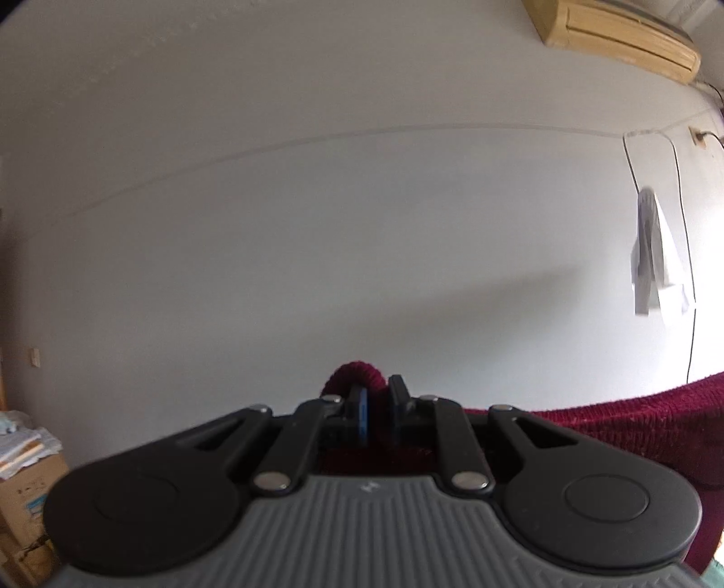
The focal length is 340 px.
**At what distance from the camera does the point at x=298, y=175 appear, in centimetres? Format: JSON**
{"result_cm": 73.5}

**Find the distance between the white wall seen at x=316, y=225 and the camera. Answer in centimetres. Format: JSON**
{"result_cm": 74.0}

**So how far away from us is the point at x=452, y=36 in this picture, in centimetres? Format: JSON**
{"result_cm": 67.3}

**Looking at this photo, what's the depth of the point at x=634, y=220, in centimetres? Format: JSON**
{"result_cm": 67.0}

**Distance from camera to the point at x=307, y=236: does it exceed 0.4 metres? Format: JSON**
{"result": true}

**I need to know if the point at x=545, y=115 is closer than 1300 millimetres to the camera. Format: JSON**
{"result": true}

